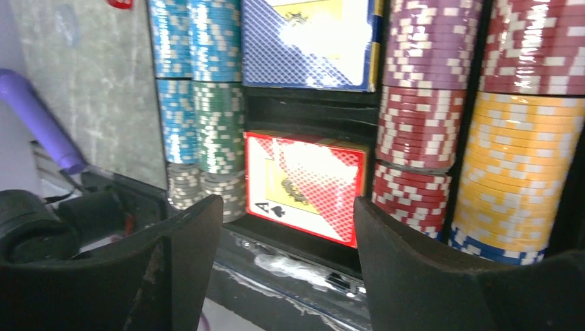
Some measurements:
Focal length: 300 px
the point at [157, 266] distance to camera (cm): 8.1
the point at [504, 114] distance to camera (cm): 12.2
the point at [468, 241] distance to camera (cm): 14.2
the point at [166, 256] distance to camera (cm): 8.7
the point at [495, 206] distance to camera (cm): 13.0
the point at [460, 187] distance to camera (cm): 14.8
